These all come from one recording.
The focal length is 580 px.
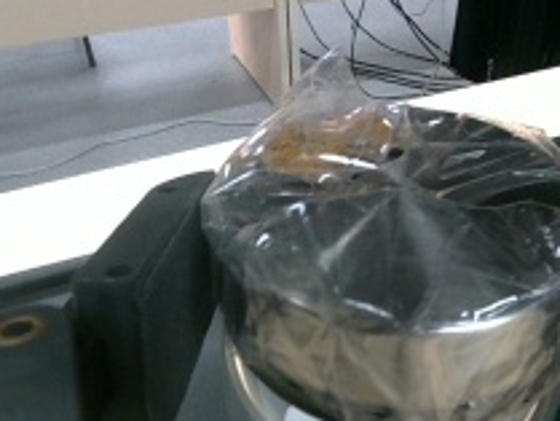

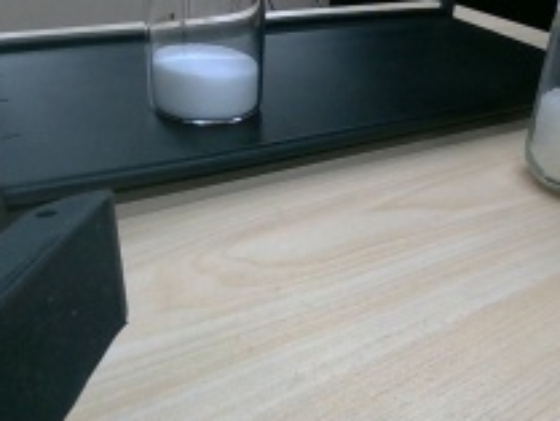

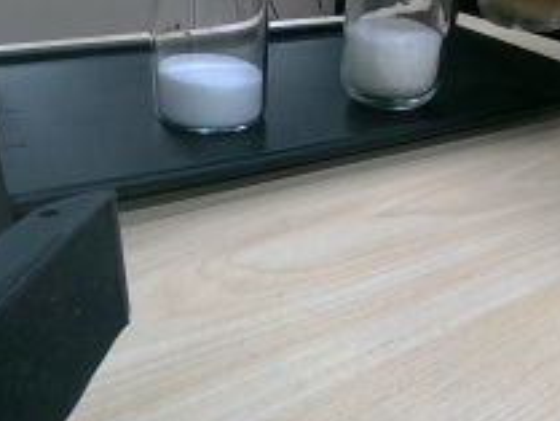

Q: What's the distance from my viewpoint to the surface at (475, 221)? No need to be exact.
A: 25 cm
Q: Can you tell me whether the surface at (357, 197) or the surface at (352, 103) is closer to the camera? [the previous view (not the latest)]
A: the surface at (357, 197)
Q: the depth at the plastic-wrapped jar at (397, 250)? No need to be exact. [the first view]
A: 7 cm
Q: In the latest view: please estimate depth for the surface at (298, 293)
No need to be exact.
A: 21 cm
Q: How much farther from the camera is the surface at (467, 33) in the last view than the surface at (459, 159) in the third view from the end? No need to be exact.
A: 40 cm
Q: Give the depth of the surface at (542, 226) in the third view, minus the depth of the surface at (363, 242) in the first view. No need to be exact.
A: 17 cm
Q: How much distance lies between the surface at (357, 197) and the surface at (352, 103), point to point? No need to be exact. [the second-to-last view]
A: 9 cm
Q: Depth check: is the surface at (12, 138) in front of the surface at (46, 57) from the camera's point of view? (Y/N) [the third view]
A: Y
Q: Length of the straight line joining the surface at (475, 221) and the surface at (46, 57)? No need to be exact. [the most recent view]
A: 29 cm
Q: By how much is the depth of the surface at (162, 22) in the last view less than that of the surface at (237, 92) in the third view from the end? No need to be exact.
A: 160 cm
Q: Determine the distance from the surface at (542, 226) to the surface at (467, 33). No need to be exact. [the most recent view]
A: 29 cm
